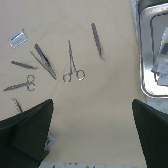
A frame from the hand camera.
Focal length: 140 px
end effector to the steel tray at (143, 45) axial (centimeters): 21.1
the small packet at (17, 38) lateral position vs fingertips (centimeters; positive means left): 26.0
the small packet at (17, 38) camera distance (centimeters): 46.7
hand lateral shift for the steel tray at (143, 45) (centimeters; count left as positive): -12.4
